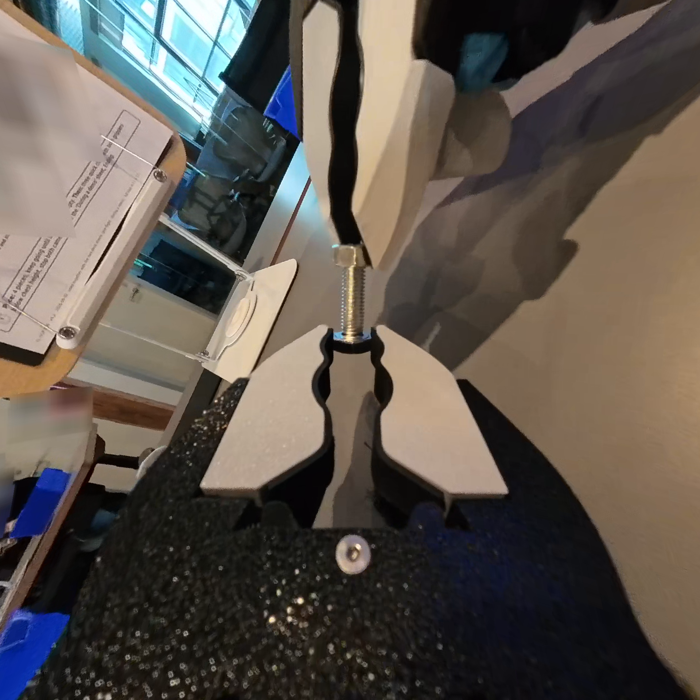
**Question:** How far from the silver bolt at (351, 295) is the point at (152, 37)? [centimeters] Round it.
**Answer:** 673 cm.

**Question:** How far from the point at (64, 534) is the hex nut at (347, 256)? [centimeters] Round it.
**Answer:** 184 cm.

**Question:** How far from the point at (90, 364) is the point at (611, 525)? [centimeters] Round it.
**Answer:** 384 cm.

**Question:** How far from the point at (44, 622) is the point at (198, 41)? [centimeters] Round it.
**Answer:** 625 cm.

**Question:** Find the distance between the silver bolt at (351, 295) and the camera. [centimeters] Round it.
**Answer:** 12 cm.

